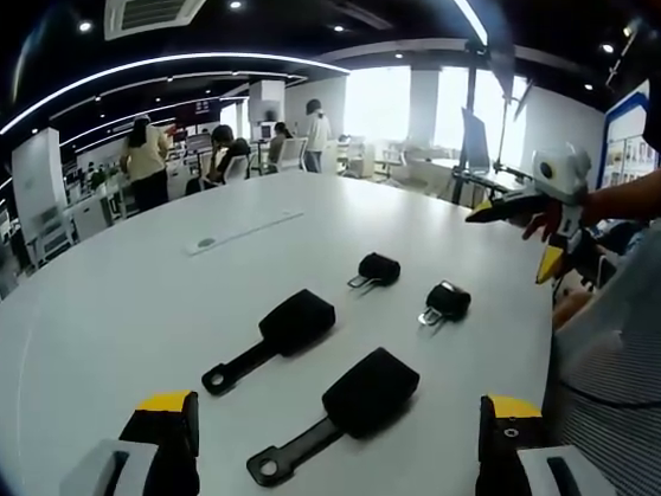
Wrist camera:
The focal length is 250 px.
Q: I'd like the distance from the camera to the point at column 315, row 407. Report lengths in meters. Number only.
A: 0.182
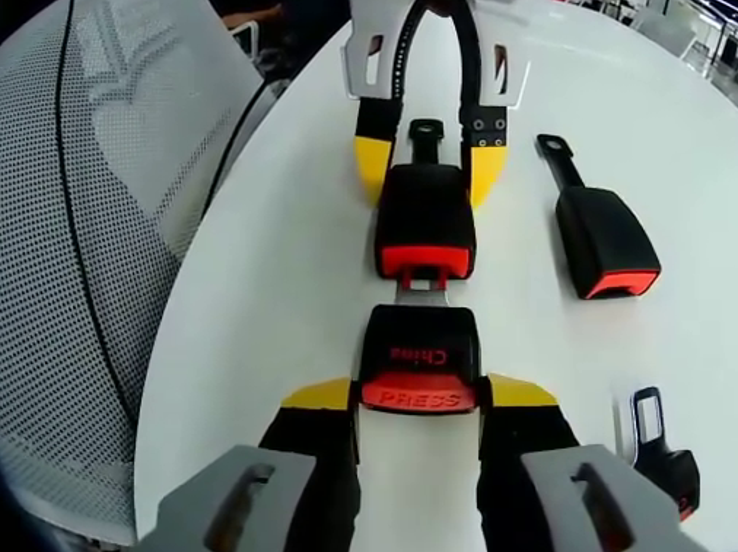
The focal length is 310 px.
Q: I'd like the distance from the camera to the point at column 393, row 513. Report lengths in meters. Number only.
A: 0.103
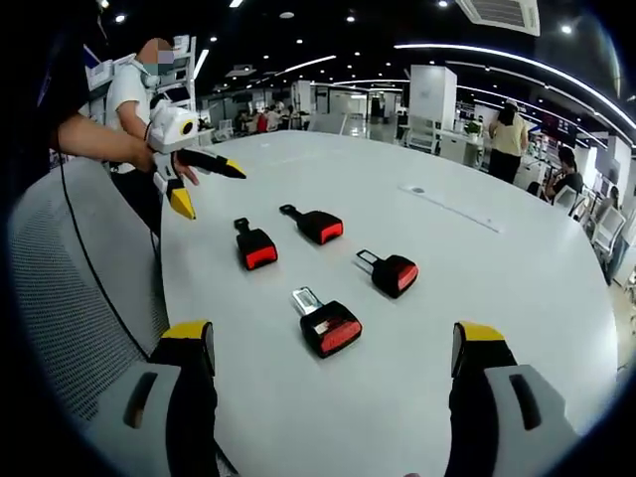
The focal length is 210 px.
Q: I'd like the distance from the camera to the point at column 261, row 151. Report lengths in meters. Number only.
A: 1.031
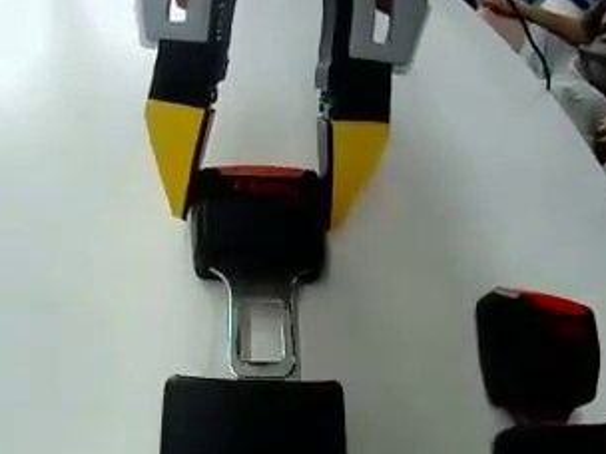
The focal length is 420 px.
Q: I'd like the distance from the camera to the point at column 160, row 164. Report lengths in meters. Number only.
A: 0.153
